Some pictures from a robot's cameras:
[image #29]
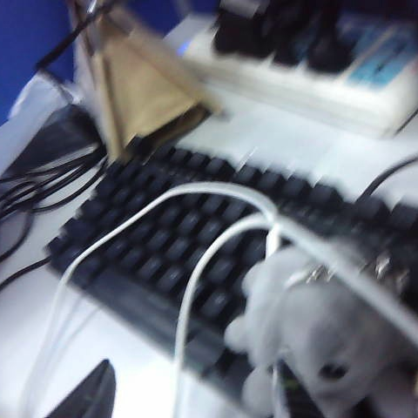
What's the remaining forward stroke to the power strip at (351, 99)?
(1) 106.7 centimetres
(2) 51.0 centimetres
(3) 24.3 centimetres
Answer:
3
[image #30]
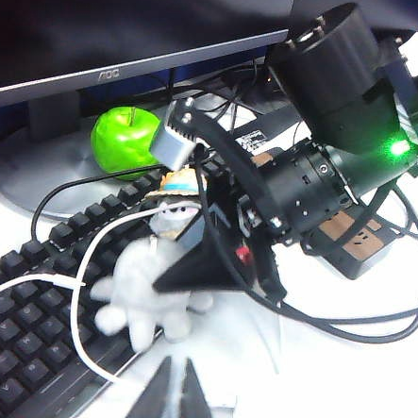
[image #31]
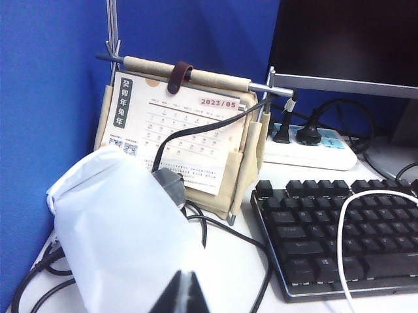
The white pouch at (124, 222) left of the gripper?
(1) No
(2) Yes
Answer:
2
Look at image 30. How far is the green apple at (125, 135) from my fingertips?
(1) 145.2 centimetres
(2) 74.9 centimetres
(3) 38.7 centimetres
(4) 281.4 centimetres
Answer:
3
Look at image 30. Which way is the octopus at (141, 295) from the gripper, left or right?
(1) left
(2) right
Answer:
1
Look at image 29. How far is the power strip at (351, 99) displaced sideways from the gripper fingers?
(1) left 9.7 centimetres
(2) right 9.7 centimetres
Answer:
2
